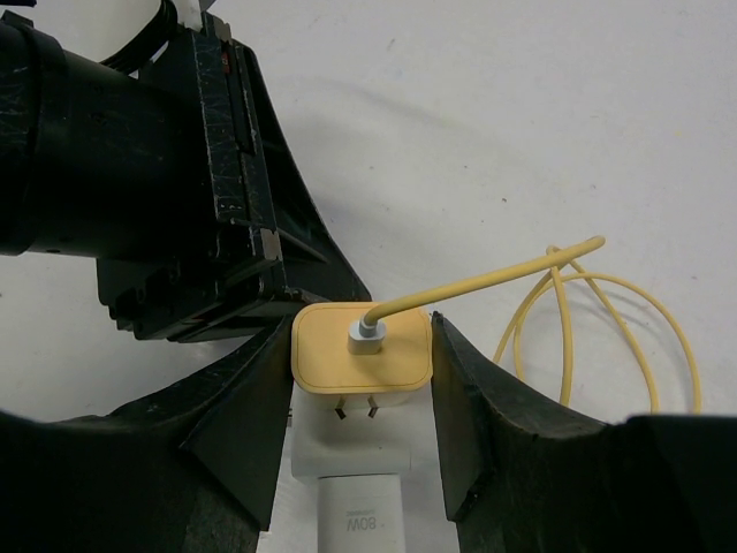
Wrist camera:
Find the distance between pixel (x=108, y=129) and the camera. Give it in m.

Pixel (x=108, y=129) sits about 0.107 meters away.

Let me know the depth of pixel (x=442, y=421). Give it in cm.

That's 11.2 centimeters.

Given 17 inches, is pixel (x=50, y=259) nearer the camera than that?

Yes

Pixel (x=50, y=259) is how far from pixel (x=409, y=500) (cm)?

About 21.3 centimeters.

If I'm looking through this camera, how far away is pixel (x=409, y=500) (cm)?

19.7 centimeters from the camera.

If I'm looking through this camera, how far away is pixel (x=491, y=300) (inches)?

Somewhere near 9.4 inches.

